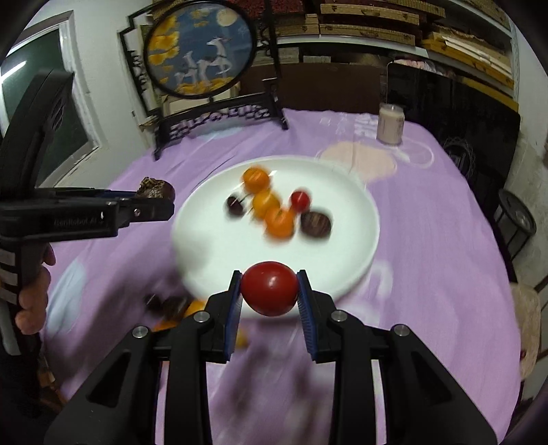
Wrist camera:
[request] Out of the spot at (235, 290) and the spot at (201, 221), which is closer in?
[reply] The spot at (235, 290)
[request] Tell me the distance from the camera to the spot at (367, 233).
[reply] 22.1 centimeters
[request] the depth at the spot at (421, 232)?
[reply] 23.3 centimeters
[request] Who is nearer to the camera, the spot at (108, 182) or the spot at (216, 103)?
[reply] The spot at (216, 103)
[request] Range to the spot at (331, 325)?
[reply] 7.2 centimeters
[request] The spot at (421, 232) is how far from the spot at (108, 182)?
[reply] 157.2 centimeters
